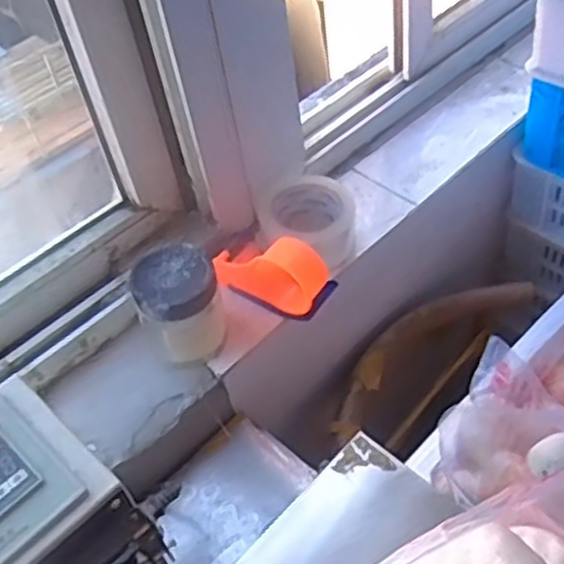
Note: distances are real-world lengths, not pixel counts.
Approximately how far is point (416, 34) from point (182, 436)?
24.53 inches

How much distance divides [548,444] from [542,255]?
45.0cm

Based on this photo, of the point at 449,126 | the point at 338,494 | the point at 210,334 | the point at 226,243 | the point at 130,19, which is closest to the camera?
the point at 338,494

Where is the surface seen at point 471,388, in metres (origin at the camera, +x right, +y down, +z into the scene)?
(0.214, 0.119, 0.823)

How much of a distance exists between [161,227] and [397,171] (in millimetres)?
328

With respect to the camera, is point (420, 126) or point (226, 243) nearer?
point (226, 243)

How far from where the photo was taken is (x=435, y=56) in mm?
1052

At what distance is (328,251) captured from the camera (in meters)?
0.860

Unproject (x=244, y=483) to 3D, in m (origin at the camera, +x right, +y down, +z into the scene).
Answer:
(-0.039, 0.208, 0.773)

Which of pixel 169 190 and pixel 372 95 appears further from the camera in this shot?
pixel 372 95

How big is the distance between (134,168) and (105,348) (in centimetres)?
20.1

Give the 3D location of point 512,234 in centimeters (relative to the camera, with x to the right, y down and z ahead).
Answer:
(35.4, -7.3, 111.3)

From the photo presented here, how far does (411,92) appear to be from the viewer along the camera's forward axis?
3.424ft

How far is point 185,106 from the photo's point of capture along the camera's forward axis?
2.435ft

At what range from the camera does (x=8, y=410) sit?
1.733 feet

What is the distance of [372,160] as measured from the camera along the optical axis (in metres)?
1.019

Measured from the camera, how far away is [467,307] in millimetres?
999

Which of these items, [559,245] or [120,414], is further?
[559,245]

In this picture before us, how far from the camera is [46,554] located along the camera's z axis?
1.542ft

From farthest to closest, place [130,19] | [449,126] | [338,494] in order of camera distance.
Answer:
[449,126]
[130,19]
[338,494]

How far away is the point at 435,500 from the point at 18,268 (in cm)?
49.6

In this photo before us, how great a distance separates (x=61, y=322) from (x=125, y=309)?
0.067 metres

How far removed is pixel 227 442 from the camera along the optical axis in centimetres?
79.2
